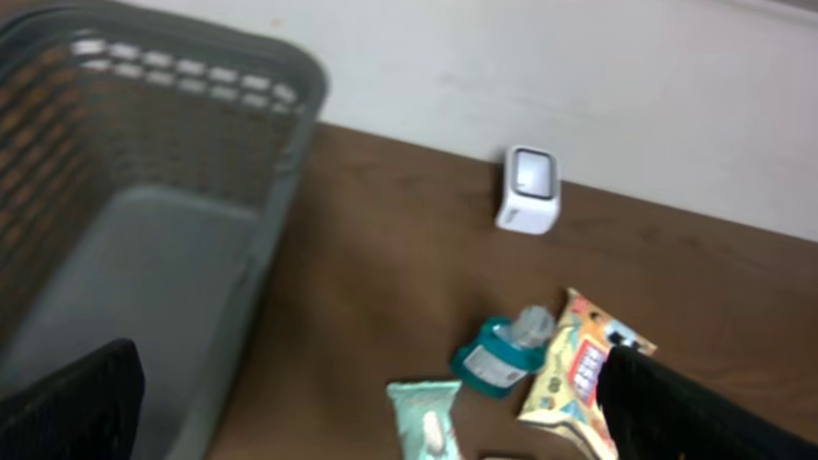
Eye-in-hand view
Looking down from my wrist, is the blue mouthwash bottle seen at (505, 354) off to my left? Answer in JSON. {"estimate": false}
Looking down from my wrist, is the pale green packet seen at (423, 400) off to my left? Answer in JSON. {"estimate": false}
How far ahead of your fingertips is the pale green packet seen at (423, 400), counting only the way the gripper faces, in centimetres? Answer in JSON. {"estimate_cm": 29.0}
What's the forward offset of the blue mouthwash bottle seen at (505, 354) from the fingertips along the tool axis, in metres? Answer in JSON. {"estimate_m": 0.288}
